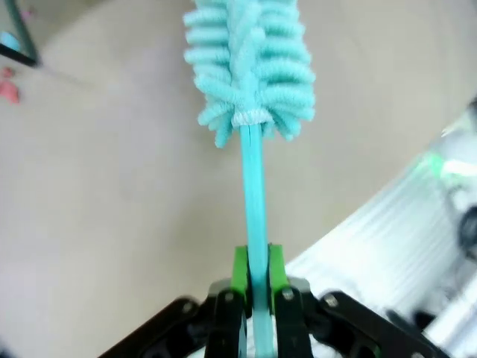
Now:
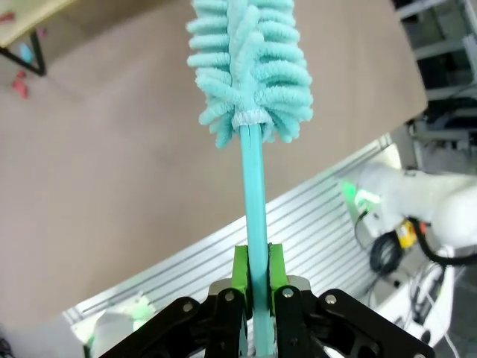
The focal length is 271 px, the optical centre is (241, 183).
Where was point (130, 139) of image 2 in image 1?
[181, 132]
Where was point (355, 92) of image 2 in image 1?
[442, 44]
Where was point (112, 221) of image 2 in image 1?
[173, 257]
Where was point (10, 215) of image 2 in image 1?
[26, 266]
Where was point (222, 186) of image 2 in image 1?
[323, 182]
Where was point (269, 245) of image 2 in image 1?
on the gripper
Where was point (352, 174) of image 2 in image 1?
[436, 144]
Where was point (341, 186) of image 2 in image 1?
[428, 159]
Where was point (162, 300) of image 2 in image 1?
hidden
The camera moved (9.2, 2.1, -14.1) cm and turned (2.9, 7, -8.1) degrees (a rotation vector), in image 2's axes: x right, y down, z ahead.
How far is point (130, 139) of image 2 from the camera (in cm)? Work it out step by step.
Match in image 1: (181, 132)
Lens distortion: too large to triangulate
Estimated depth ≈ 42.1 cm
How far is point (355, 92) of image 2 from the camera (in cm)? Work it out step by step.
Match in image 1: (442, 44)
Lens distortion: too large to triangulate
Estimated depth ≈ 52.8 cm
